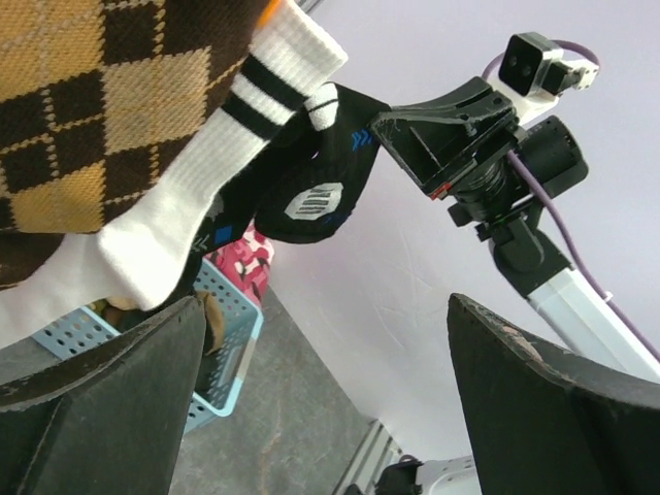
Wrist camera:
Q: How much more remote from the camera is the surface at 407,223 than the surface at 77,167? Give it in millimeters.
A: 689
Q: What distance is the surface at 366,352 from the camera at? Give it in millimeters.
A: 889
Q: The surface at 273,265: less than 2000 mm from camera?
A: Yes
